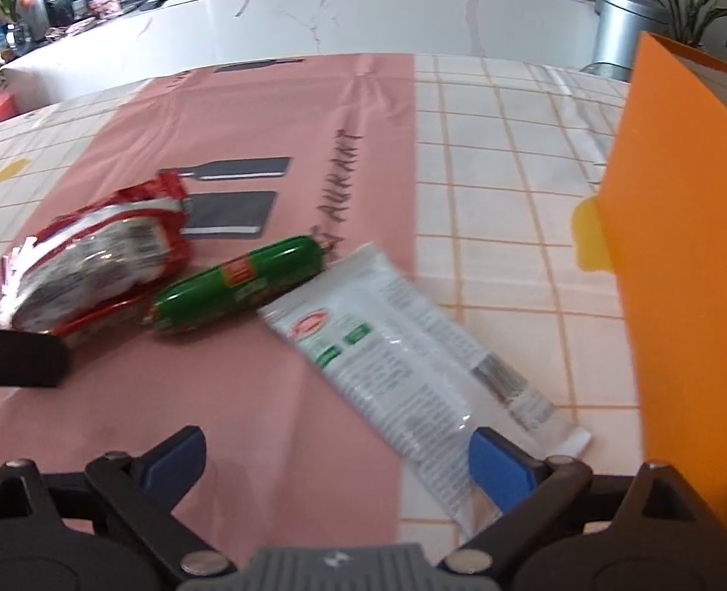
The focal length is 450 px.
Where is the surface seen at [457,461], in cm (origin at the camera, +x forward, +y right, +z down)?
(15.6, 3.5, 6.0)

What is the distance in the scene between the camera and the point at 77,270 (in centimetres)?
17.4

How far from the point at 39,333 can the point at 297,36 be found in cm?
157.3

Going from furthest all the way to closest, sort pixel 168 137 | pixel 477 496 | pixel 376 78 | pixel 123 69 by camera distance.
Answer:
pixel 123 69, pixel 376 78, pixel 168 137, pixel 477 496

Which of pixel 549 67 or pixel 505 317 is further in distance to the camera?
pixel 549 67

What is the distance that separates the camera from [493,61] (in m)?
0.41

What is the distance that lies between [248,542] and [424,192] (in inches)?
8.20

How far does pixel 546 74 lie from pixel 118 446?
47.5 cm

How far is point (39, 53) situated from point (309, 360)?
6.899ft

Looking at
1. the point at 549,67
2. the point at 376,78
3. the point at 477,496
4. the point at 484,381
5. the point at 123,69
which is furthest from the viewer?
the point at 123,69

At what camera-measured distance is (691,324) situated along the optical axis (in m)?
0.13

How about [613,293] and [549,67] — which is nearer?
[613,293]

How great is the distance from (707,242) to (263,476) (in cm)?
18.6

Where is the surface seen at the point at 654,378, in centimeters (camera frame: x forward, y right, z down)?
(15.8, 12.3, 3.2)

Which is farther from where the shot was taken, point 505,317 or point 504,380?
point 505,317

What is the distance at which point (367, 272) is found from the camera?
0.21 metres

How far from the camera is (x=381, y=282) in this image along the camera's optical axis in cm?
20.7

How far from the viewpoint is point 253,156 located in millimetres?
299

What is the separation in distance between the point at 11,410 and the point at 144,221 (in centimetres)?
12.1

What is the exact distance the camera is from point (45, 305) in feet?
0.55

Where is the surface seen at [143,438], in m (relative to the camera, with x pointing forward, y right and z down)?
(0.165, -0.092, 0.059)

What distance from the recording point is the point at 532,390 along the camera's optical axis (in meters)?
0.17

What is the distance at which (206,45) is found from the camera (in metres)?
1.42
